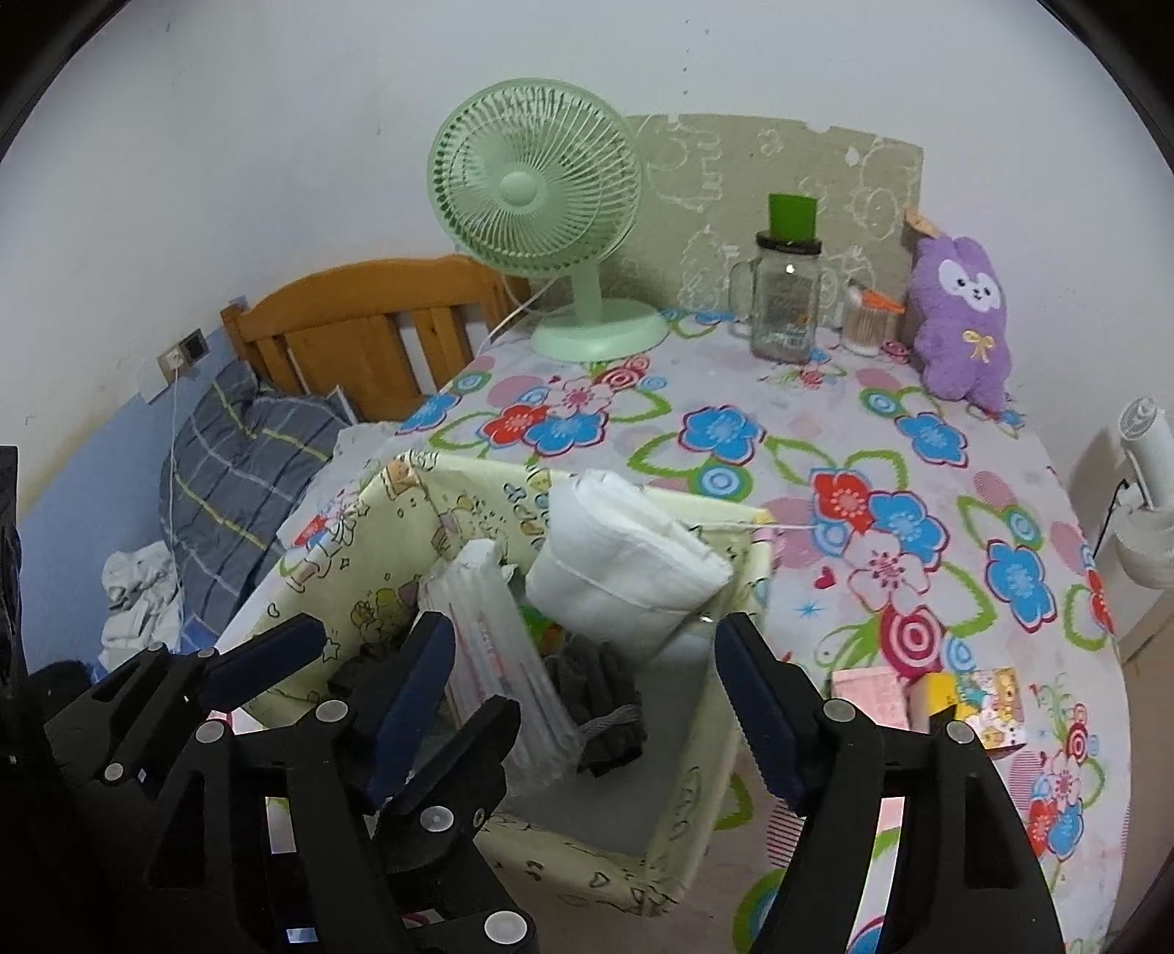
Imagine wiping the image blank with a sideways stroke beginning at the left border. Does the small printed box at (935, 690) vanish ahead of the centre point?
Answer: no
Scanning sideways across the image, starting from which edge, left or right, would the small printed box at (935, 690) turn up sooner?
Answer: right
